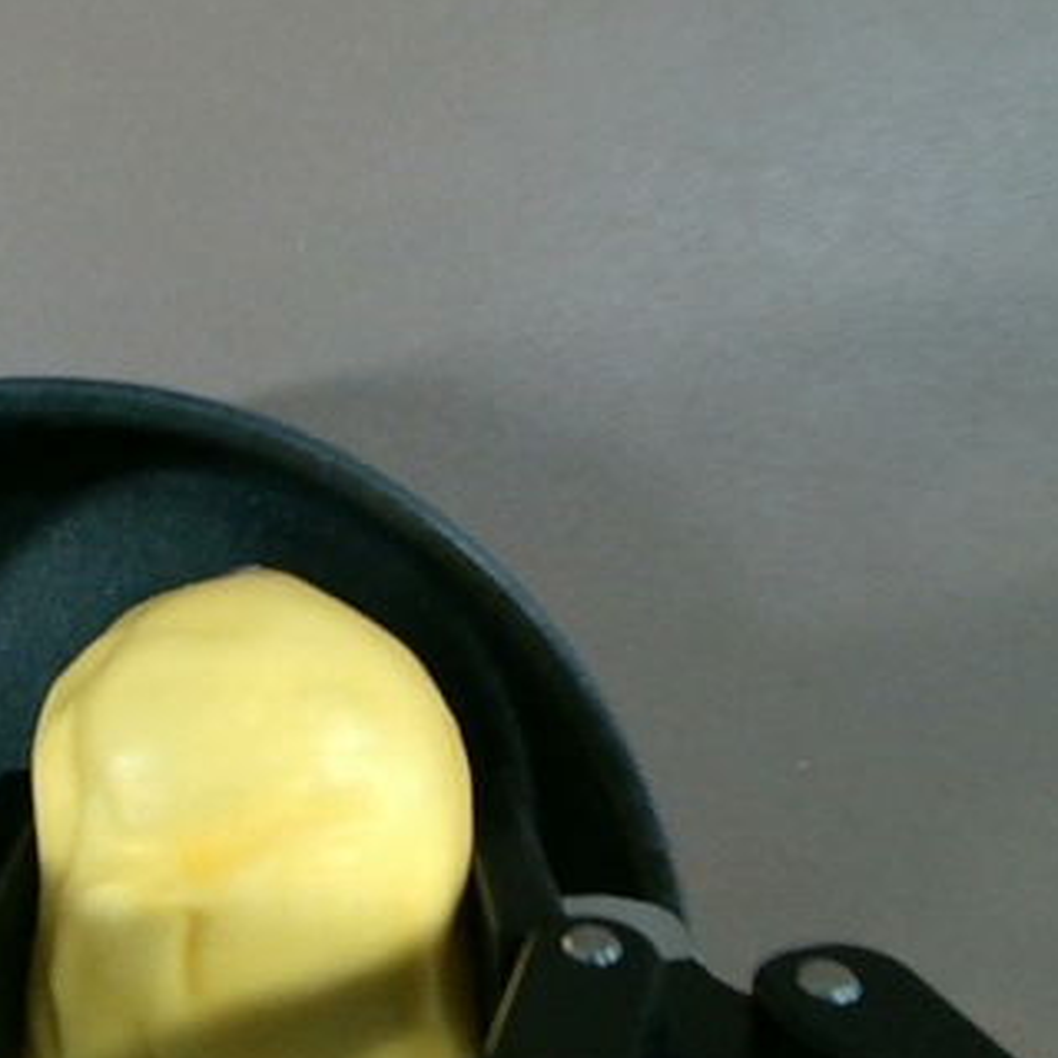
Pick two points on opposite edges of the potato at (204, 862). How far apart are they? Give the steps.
Real size ≈ 4.4 cm
Endpoints: (38, 860), (469, 867)
Size in the image = sqrt((469 - 38)^2 + (867 - 860)^2) = 431 px
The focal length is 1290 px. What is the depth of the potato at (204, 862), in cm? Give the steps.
Depth = focal length * real size / size in the image = 1290 * 4.4 / 431 = 13.2 cm
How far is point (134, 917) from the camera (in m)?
0.124
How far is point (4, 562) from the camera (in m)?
0.237
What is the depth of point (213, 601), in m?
0.144
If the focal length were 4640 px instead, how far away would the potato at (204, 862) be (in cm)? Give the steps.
Depth = focal length * real size / size in the image = 4640 * 4.4 / 431 = 47.4 cm
